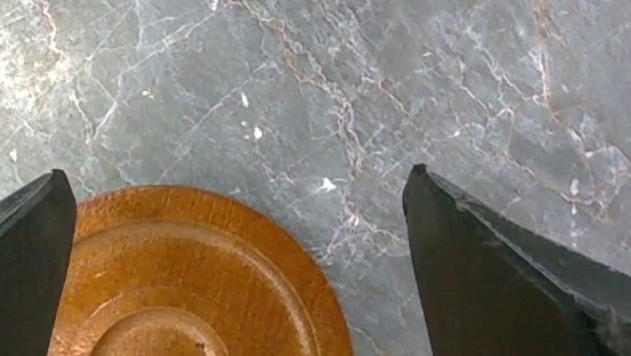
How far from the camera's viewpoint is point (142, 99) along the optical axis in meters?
0.200

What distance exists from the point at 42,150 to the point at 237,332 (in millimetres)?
77

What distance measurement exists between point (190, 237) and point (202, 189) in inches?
0.64

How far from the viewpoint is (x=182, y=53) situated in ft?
0.662

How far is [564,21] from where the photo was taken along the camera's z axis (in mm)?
225

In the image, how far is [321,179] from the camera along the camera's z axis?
0.211m

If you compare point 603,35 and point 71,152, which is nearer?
point 71,152

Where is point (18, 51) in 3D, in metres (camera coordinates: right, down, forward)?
(-0.087, -0.037, 0.192)

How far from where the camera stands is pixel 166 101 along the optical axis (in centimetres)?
20.1

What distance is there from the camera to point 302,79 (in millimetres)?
209

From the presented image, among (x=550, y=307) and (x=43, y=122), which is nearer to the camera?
(x=550, y=307)

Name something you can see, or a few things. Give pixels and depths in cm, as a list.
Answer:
- ringed coaster (195, 348): 19.8 cm

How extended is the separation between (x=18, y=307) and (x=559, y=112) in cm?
17.5

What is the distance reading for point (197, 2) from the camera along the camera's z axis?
0.203m

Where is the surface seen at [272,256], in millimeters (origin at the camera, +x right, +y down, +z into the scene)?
(-13, 22, 198)

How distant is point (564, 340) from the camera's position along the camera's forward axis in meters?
0.082

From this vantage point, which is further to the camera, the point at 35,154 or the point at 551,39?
the point at 551,39

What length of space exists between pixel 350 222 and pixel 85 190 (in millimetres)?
79
